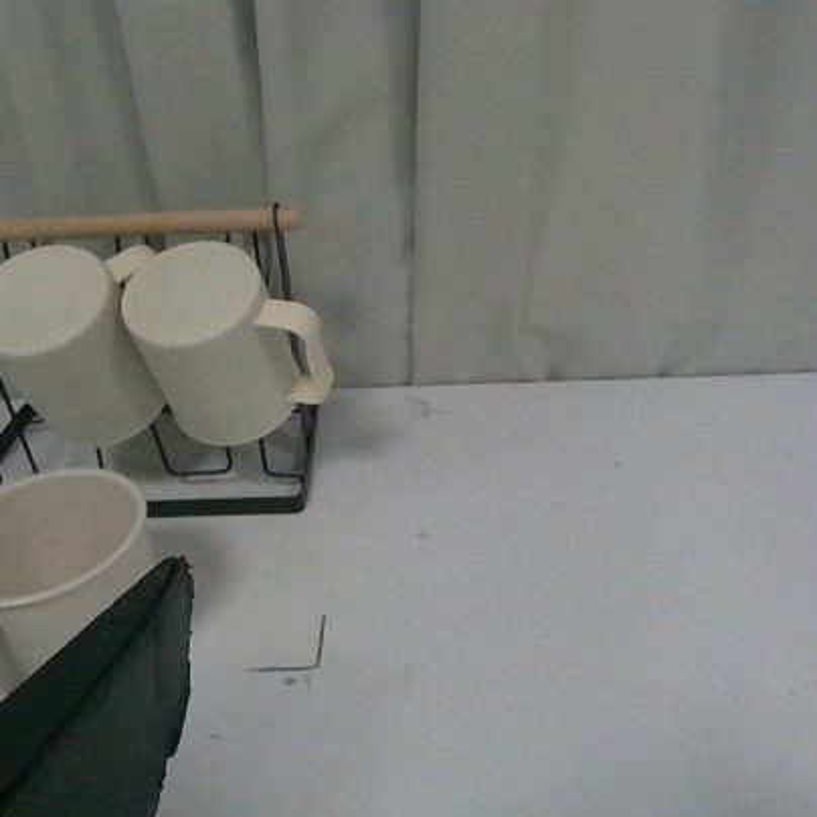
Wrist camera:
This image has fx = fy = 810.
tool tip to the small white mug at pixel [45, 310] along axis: 30.1 centimetres
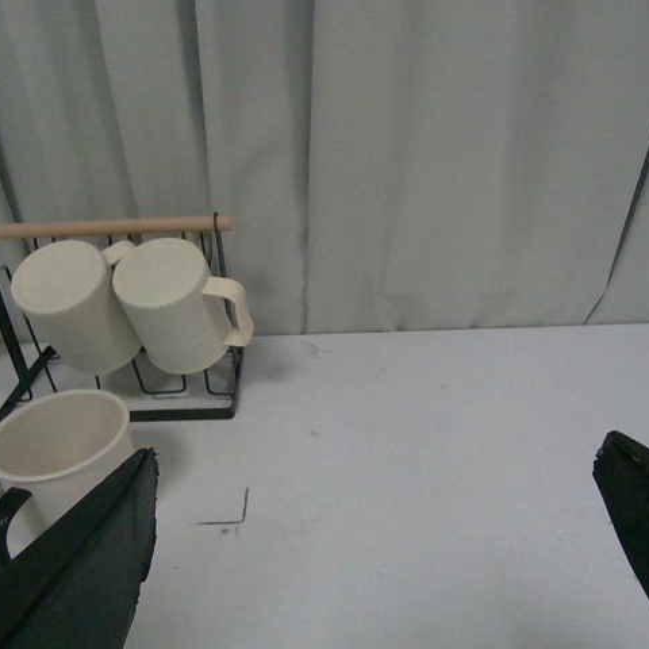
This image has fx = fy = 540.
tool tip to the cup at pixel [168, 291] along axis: 29.7 centimetres
